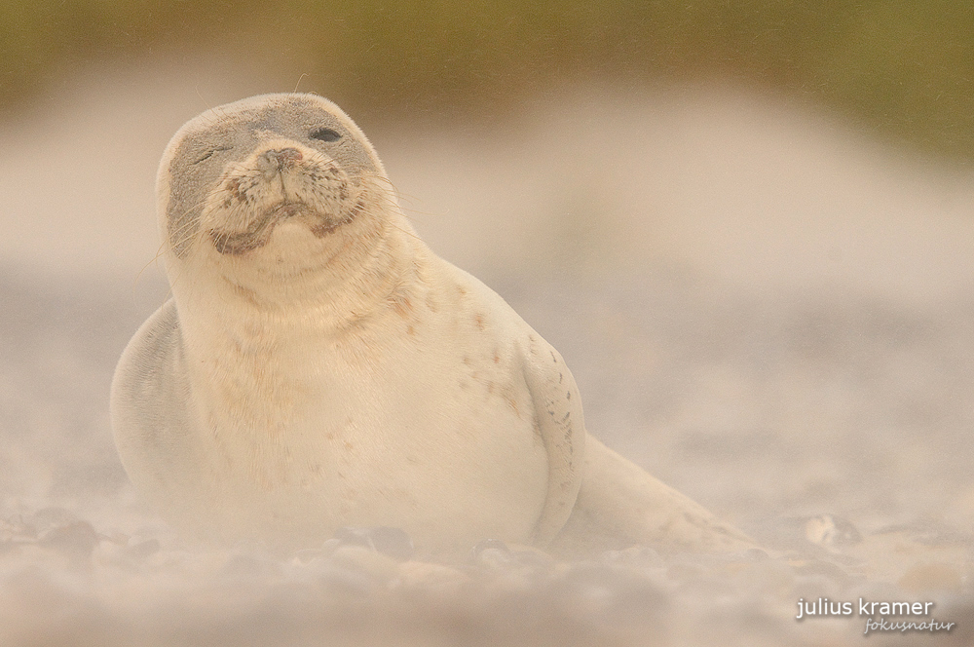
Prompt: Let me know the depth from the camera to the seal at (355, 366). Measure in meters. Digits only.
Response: 1.261

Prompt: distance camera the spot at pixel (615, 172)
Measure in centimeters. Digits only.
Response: 166.0

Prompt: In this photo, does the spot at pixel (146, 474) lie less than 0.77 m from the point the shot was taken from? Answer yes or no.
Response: No.

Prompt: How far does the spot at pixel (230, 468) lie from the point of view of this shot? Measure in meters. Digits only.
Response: 1.284

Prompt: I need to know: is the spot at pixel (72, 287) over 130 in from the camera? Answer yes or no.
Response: No.

